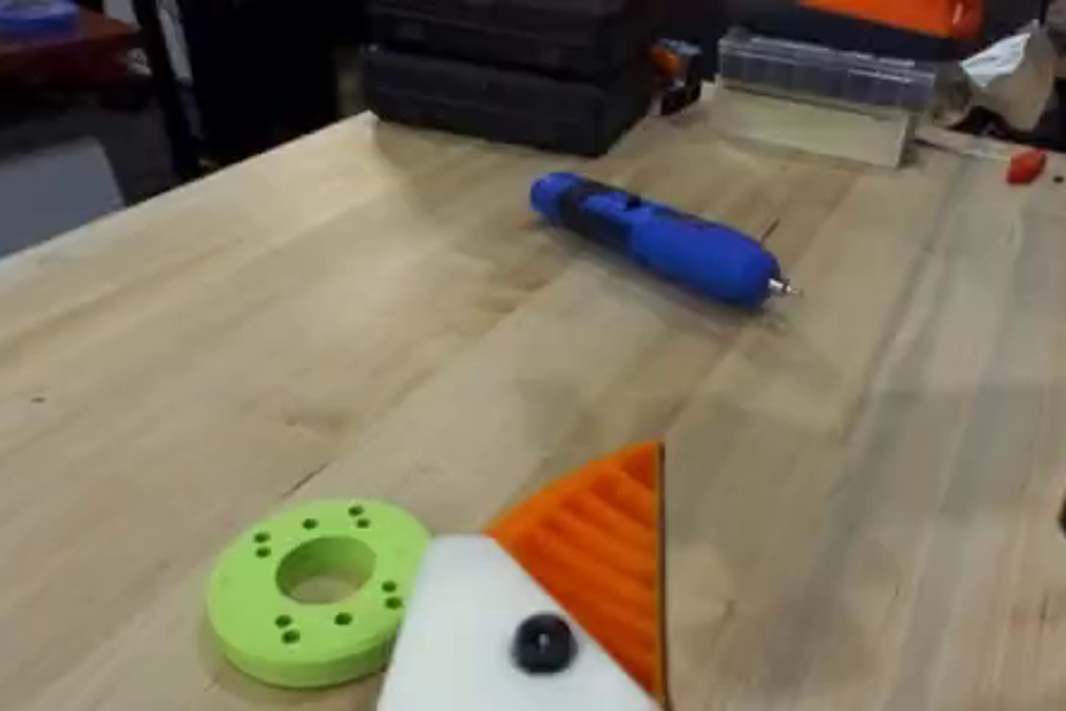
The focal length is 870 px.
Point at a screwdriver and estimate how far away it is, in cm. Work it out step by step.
Pixel: (683, 248)
Edge pixels: (648, 270), (675, 211)
Size in the image = √((675 − 648)² + (270 − 211)²) = 65 px
Actual size ≈ 4.3 cm
Distance from the camera = focal length × actual size / size in the image = 870 × 4.3 / 65 = 57.6 cm
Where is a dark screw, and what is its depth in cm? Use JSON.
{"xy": [546, 647], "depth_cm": 13.1}
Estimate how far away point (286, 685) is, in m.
0.327
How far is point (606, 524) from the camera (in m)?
0.165
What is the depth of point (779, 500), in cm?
43.4
